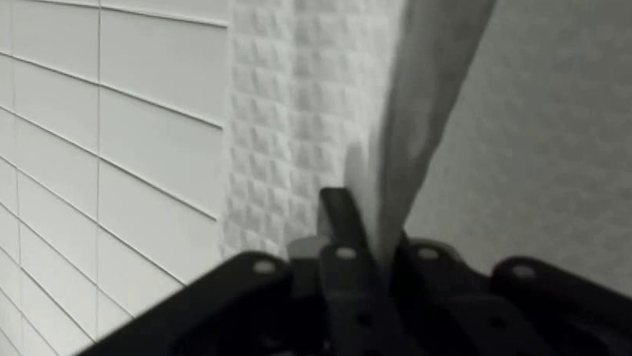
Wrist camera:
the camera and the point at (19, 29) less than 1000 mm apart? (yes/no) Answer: yes
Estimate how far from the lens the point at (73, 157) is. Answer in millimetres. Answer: approx. 628 mm
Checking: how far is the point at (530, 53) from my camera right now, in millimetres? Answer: approx. 210 mm
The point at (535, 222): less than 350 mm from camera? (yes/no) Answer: yes
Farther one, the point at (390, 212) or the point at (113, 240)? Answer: the point at (113, 240)
